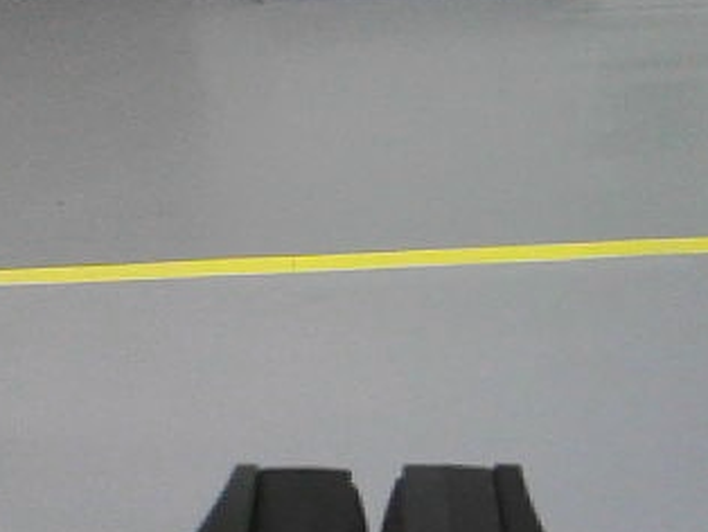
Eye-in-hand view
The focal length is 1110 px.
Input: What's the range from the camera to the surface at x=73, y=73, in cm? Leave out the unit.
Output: 270.2
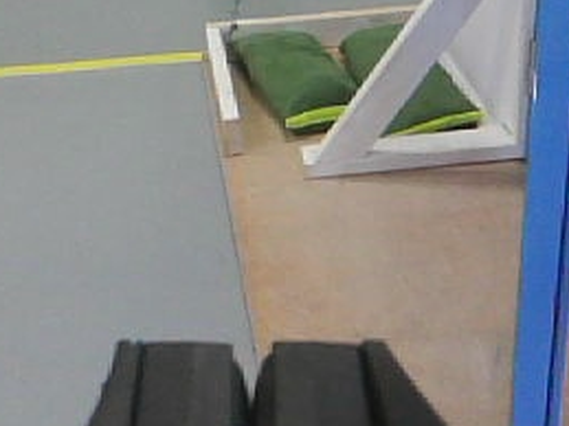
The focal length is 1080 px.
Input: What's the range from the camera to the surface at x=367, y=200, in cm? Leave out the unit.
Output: 195.8
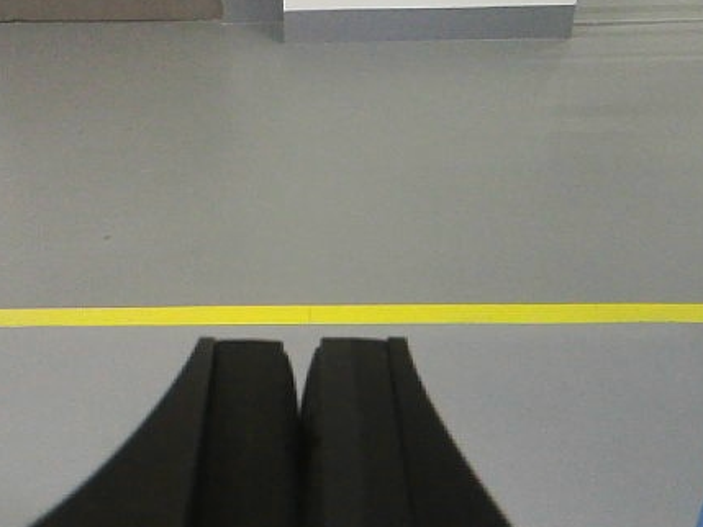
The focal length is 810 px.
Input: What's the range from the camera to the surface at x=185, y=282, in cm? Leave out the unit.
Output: 160.4
